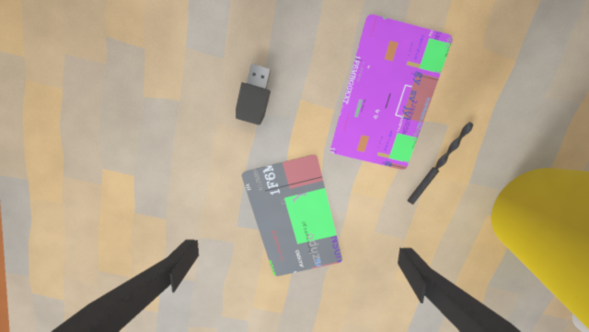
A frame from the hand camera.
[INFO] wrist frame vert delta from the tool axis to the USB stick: up 8 cm
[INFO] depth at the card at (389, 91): 16 cm
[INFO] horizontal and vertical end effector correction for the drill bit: right 9 cm / up 4 cm
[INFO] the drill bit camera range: 17 cm
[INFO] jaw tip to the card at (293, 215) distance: 5 cm
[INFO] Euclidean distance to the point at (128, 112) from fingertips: 14 cm
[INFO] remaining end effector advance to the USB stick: 4 cm
